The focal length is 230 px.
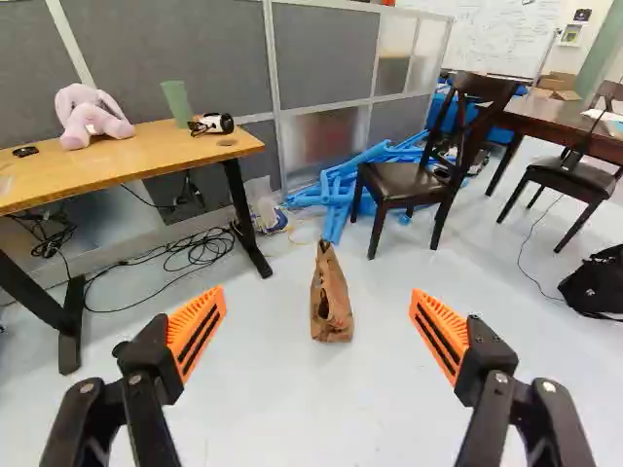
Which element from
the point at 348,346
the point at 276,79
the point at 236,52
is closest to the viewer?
the point at 348,346

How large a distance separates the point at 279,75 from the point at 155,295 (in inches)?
55.89

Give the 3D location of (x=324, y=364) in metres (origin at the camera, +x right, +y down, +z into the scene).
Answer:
(0.014, 0.500, 0.955)

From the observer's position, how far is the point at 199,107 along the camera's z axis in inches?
47.74

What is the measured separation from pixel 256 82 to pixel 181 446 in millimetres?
1691

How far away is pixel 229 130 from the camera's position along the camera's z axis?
95.9 centimetres

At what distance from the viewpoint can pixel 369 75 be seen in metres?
1.738

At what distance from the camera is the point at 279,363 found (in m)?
0.954

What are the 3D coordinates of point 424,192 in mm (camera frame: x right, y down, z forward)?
(526, -258, 1180)

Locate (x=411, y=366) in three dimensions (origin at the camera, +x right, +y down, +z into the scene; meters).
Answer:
(0.368, 0.505, 0.948)

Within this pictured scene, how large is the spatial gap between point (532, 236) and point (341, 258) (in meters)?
1.365

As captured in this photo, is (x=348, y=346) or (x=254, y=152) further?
(x=348, y=346)

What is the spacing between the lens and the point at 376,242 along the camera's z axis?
4.337 feet

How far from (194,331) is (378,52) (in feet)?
7.136

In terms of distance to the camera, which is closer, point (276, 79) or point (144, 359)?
point (144, 359)

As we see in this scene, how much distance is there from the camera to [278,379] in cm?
90.9

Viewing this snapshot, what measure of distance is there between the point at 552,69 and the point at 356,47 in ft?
18.166

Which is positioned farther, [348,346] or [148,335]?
[348,346]

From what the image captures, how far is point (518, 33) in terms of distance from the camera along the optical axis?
2949mm

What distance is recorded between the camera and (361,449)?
0.751 meters

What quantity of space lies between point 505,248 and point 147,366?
1.889 meters

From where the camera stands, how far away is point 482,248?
4.905ft

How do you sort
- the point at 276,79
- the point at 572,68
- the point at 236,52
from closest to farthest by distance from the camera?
1. the point at 236,52
2. the point at 276,79
3. the point at 572,68
